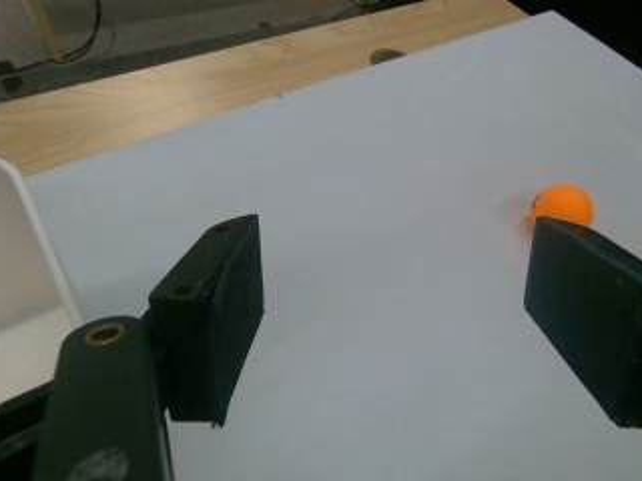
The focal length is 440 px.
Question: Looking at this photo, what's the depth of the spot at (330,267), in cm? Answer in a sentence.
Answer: From where the picture was taken, the spot at (330,267) is about 27.2 cm away.

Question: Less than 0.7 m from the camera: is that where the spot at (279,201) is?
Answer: Yes

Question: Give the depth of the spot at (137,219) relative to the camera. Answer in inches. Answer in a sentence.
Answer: The spot at (137,219) appears at a camera distance of 11.0 in.

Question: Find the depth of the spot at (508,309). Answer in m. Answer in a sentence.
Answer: The z-distance from the camera to the spot at (508,309) is 0.268 m.

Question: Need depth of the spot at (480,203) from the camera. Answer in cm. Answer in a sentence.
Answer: The depth of the spot at (480,203) is 31.8 cm.

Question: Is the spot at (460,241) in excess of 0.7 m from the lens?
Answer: No

